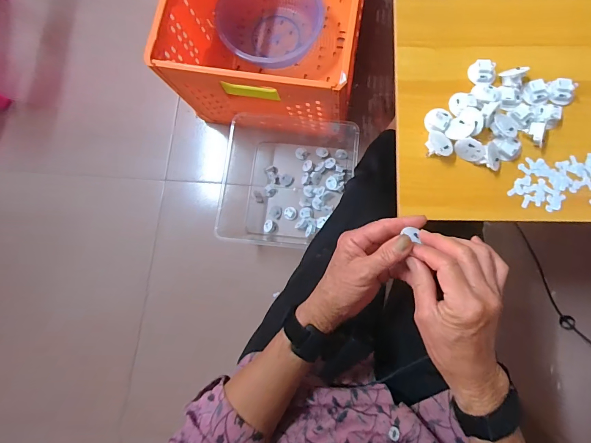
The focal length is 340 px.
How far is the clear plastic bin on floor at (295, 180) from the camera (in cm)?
86.0
